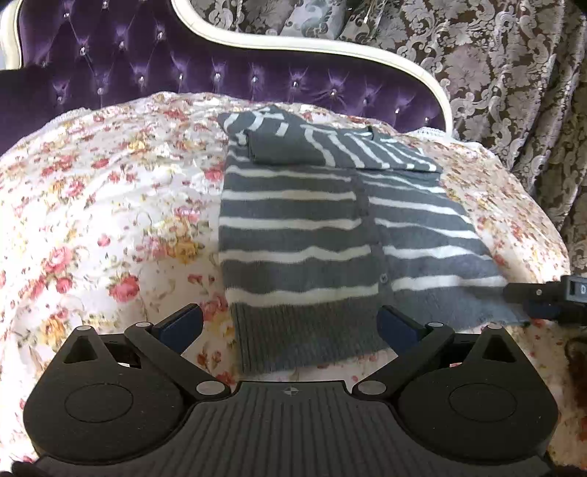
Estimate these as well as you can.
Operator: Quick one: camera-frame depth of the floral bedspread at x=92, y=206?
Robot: approximately 19.6 centimeters
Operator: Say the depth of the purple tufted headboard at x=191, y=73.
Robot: approximately 50.5 centimeters
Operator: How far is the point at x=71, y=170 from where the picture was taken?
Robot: approximately 24.0 centimeters
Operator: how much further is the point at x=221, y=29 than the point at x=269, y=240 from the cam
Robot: approximately 26.9 centimeters
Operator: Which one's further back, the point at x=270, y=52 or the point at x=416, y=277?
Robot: the point at x=270, y=52
